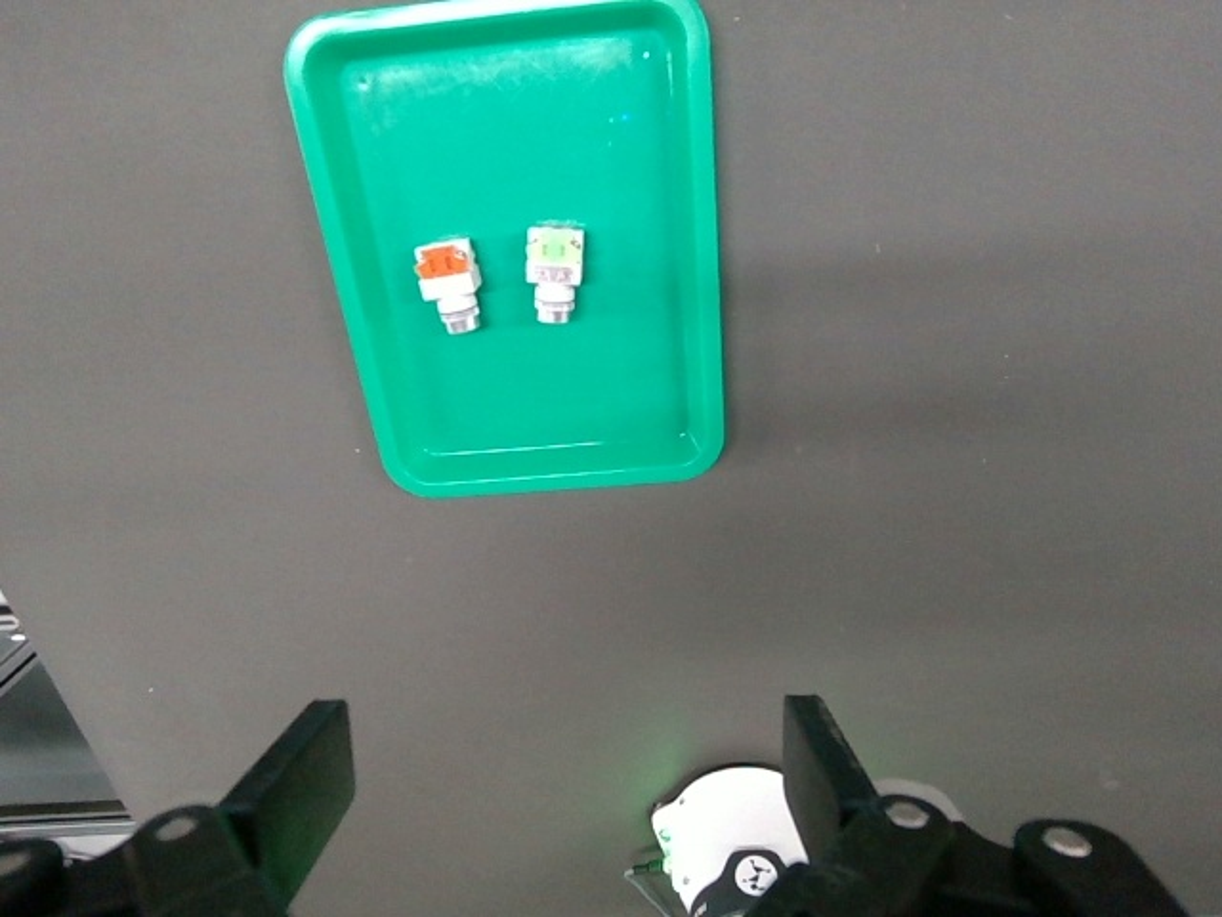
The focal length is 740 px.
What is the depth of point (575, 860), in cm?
82.5
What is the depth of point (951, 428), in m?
0.577
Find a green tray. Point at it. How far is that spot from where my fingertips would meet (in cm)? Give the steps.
Where the fingertips would meet: at (570, 746), depth ~ 16.4 cm
Green tray: at (482, 119), depth ~ 49.2 cm
Forward = object depth - fingertip depth = 49.2 - 16.4 = 32.8 cm
Right of the fingertips ~ -8.0 cm
Down from the fingertips ~ -29.4 cm
Total distance = sqrt(forward**2 + right**2 + down**2) = sqrt(32.8**2 + (-8.0)**2 + (-29.4)**2) = 44.8 cm
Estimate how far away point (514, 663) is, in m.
0.700
